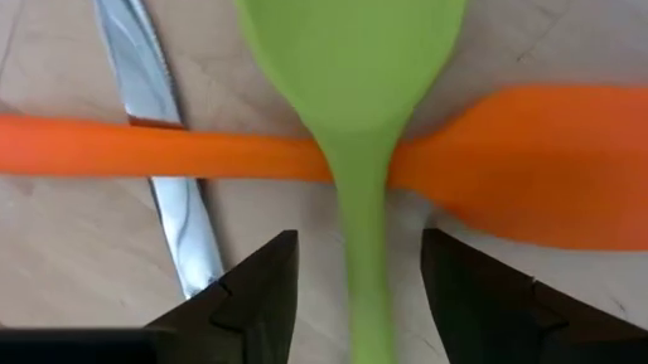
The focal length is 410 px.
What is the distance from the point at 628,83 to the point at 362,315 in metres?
0.071

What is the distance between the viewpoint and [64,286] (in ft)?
0.383

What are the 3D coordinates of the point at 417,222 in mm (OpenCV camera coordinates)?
(21, 9, 93)

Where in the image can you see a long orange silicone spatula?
(520, 168)

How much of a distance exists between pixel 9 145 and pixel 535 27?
10.9 centimetres

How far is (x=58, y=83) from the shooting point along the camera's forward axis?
0.090 m

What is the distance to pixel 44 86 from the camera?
9.1cm

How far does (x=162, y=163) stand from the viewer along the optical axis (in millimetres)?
87

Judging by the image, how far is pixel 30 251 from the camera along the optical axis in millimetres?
113

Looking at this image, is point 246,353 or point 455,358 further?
point 455,358

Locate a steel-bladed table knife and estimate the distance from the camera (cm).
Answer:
(141, 64), 8.5 cm

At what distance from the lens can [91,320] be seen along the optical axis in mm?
122

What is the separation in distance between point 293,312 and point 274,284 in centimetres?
2.0

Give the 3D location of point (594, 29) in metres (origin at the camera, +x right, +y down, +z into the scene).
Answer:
(0.047, -0.026, 0.070)

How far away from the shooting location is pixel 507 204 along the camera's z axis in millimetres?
85

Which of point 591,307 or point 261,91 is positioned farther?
point 261,91

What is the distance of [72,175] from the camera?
0.091 metres

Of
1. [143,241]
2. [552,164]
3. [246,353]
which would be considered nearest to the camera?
[246,353]

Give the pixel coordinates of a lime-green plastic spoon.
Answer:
[353,49]

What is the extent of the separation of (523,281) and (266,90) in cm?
6.2
